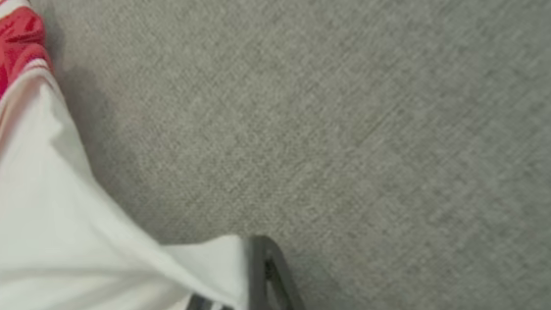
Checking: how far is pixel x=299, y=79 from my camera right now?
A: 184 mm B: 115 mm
B
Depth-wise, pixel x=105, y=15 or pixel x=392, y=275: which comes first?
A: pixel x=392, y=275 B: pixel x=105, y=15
A
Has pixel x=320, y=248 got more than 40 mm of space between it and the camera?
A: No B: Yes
B
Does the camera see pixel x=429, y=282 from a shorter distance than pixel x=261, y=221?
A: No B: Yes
B
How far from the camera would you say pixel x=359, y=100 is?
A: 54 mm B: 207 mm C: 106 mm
C
